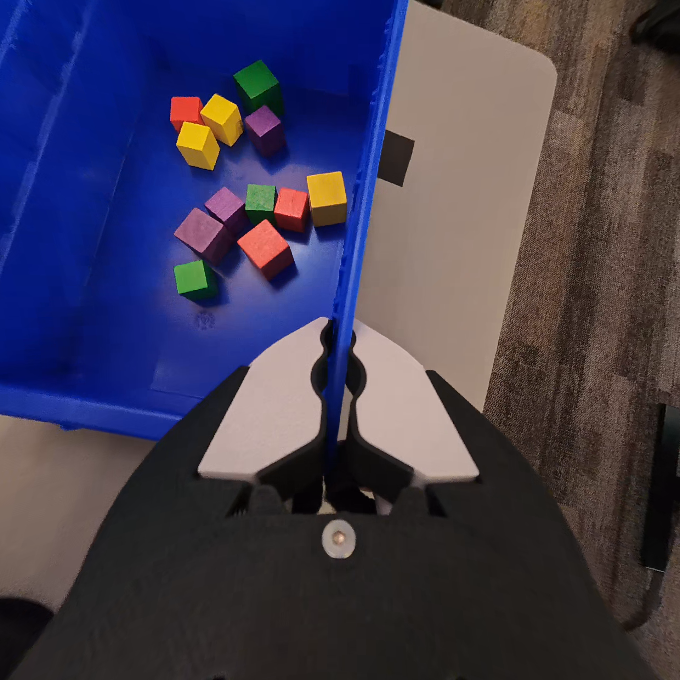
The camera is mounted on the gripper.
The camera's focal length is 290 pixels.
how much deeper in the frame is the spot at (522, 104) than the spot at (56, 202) 9.4 centimeters, approximately.
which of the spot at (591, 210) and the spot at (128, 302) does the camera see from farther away The spot at (591, 210) is more distant.
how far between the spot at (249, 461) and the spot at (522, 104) Somewhere around 38.5 centimeters.
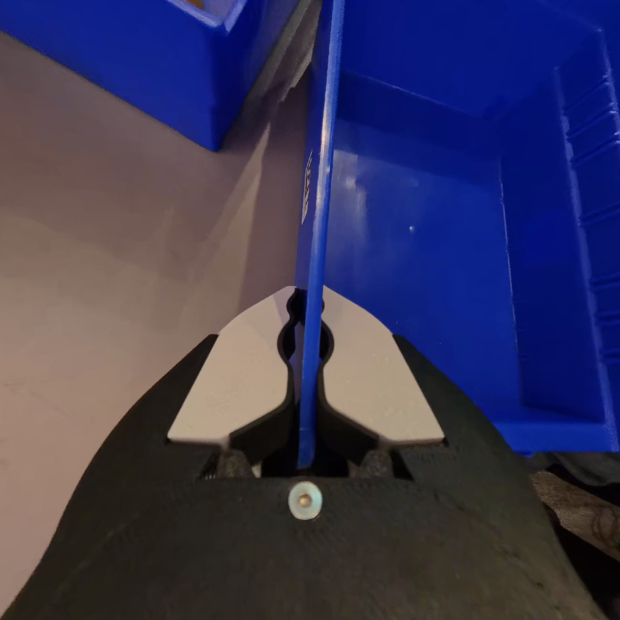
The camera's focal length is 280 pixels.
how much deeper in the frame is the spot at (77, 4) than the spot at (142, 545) 8.0 centimeters, approximately.
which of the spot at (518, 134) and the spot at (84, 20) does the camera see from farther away The spot at (518, 134) is more distant.
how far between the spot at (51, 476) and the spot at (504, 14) Somewhere around 41.3 centimeters.
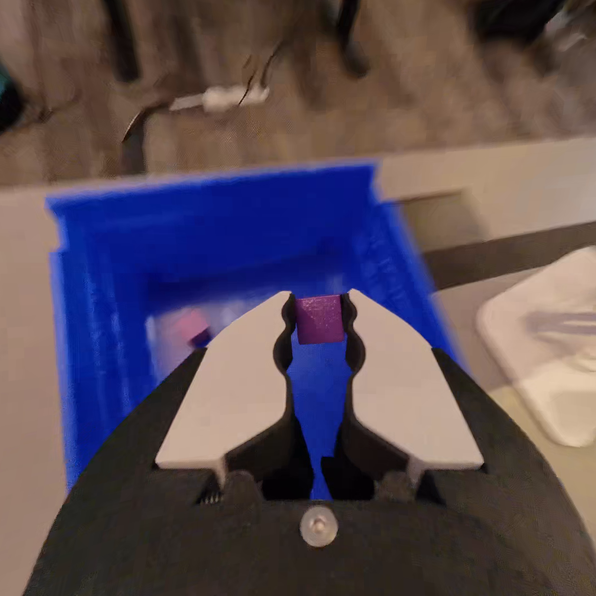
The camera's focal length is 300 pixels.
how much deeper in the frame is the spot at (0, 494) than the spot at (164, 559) 16.6 centimeters, approximately.
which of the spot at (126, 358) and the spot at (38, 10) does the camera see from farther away The spot at (38, 10) is more distant.
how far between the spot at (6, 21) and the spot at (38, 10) Somewhere around 13.4 centimeters.
